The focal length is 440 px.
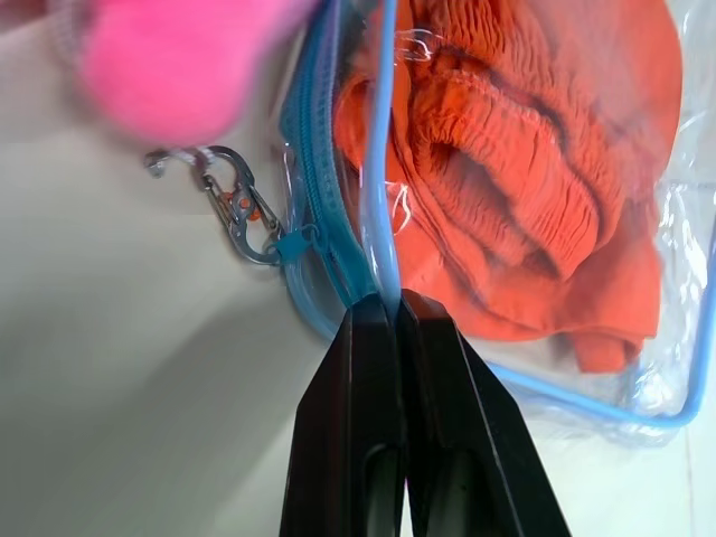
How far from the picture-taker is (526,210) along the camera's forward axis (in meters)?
0.13

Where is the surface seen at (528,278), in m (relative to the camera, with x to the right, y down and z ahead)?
(0.058, 0.003, 0.146)

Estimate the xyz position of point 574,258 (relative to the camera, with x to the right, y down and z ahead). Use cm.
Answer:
(7.3, -0.3, 14.5)

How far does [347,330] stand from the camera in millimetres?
74

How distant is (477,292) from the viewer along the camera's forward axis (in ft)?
0.45

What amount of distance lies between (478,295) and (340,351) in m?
0.08

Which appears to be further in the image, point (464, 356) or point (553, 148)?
point (553, 148)

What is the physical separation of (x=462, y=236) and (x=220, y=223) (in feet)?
0.22

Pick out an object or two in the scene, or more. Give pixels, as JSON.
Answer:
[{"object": "clear plastic pouch", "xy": [337, 239]}]

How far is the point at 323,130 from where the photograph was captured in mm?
99

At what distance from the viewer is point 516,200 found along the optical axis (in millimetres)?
127

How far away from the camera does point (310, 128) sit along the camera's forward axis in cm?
10.1

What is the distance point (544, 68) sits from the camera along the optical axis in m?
0.13

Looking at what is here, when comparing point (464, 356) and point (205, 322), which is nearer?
point (464, 356)

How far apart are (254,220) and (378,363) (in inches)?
2.45

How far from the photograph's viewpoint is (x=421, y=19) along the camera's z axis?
0.381 ft

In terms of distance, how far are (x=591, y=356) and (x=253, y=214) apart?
5.41 inches
